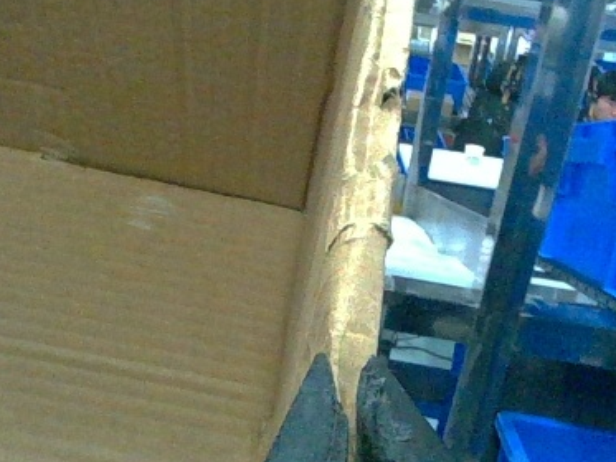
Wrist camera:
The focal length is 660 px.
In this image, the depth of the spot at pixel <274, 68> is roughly 27.7 cm.
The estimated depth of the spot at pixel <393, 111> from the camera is 14.6 cm.
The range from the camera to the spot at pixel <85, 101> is 31.3 cm.
